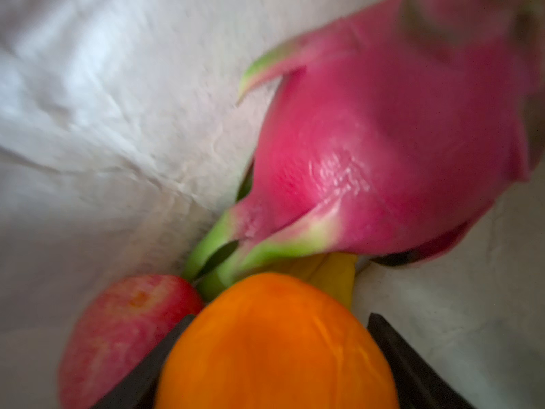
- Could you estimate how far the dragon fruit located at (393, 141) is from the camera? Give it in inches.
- 2.1in.
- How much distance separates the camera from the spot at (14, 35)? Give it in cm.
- 5.5cm.
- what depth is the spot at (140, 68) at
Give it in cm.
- 7.0cm.
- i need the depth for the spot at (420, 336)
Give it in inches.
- 5.0in.
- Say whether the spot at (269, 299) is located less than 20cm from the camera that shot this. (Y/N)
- Y.
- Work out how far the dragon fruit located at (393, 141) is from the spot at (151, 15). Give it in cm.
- 7.0cm.
